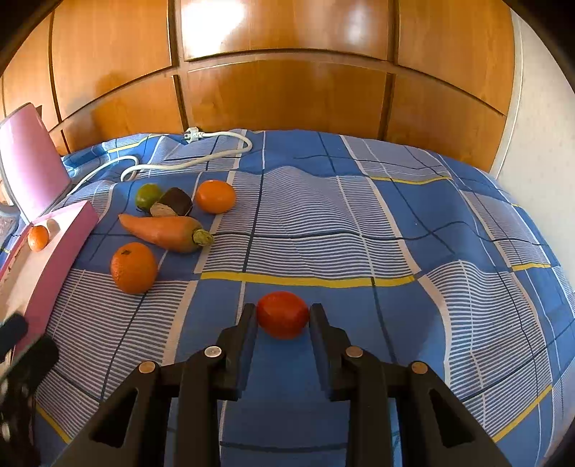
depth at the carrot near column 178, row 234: 16.0 cm
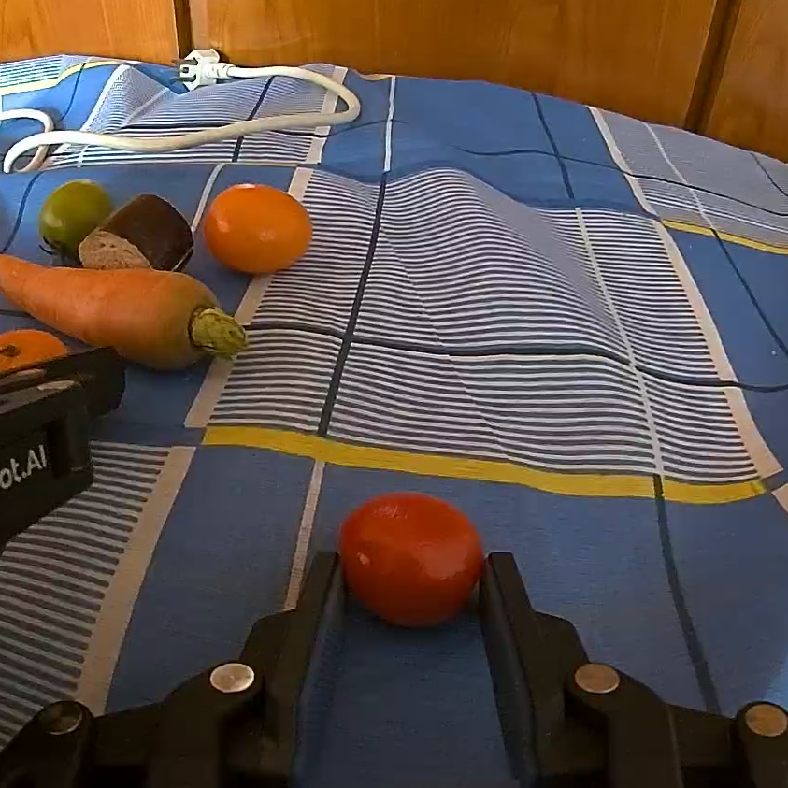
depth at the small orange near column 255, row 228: 19.0 cm
